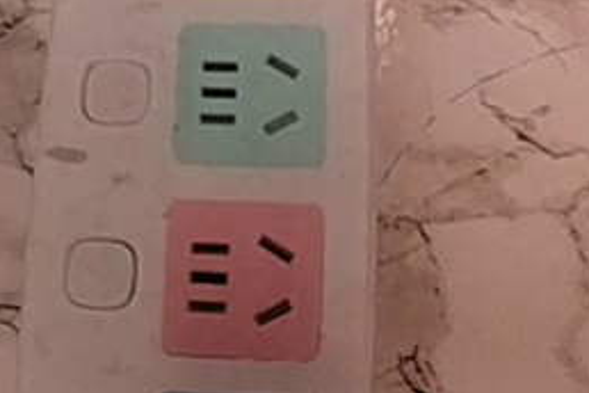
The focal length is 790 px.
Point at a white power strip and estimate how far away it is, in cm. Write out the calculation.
Location: (195, 316)
Edges: (45, 101), (368, 124)
Size in the image = √((368 − 45)² + (124 − 101)²) = 324 px
Real size ≈ 7.4 cm
Depth = focal length × real size ÷ size in the image = 790 × 7.4 ÷ 324 = 18.0 cm
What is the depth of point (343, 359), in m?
0.161
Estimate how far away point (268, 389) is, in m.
0.162
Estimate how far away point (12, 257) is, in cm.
20.6
